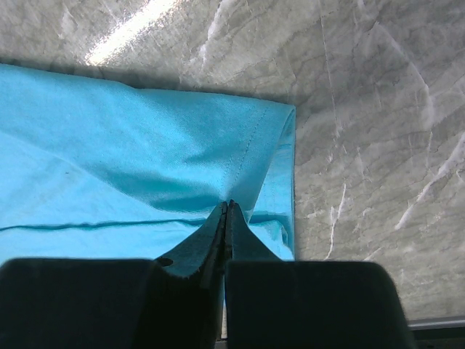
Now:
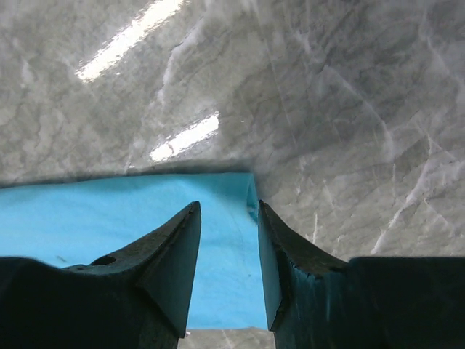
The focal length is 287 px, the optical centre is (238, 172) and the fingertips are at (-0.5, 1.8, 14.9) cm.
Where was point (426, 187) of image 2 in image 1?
[461, 159]
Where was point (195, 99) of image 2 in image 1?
[238, 56]
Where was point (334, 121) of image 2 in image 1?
[377, 83]
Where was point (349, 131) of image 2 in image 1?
[391, 95]
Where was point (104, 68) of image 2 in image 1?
[149, 20]
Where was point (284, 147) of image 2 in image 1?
[322, 111]
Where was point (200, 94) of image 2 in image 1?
[243, 50]
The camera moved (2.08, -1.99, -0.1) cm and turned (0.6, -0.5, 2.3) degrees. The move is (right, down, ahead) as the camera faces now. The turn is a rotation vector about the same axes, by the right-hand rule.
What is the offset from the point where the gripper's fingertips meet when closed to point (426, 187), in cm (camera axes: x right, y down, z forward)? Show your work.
Match in image 1: (461, 159)
Lens distortion: small
Without the rotation = (461, 159) rotated by (-0.6, 0.5, -2.3) degrees = (464, 153)
Disparity in x = 464 − 426 = 38 px
Pixels from centre = 464 − 238 = 226 px
Depth = (focal length × move right − pixels from centre × move ahead) ÷ disparity = (287 × 2.08 − 226 × (-0.1)) ÷ 38 = (596.96 − (-22.6)) ÷ 38 = 619.56 ÷ 38 = 16.3 cm
Right of the camera ≈ 10.9 cm
Down from the camera ≈ 0.9 cm
Offset = (right, down, depth) − fingertips = (10.9, 0.9, 16.3) − (-0.5, 1.8, 14.9) = (11.4, -0.9, 1.4) cm
Would closing now pinch that exact spot? no
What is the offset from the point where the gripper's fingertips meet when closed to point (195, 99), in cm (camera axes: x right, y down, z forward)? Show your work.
Match in image 1: (238, 56)
Lens distortion: small
Without the rotation = (238, 56) rotated by (-0.6, 0.5, -2.3) degrees = (236, 60)
Disparity in x = 236 − 195 = 41 px
Pixels from centre = 236 − 238 = -2 px
Depth = (focal length × move right − pixels from centre × move ahead) ÷ disparity = (287 × 2.08 − (-2) × (-0.1)) ÷ 41 = (596.96 − 0.2) ÷ 41 = 596.76 ÷ 41 = 14.6 cm
Right of the camera = (x − centre x) × depth ÷ focal length = (195 − 238) × 14.6 ÷ 287 = -2.2 cm
Down from the camera = (y − centre y) × depth ÷ focal length = (99 − 172) × 14.6 ÷ 287 = -3.7 cm
Offset = (right, down, depth) − fingertips = (-2.2, -3.7, 14.6) − (-0.5, 1.8, 14.9) = (-1.7, -5.5, -0.3) cm
Would closing now pinch that exact spot? no
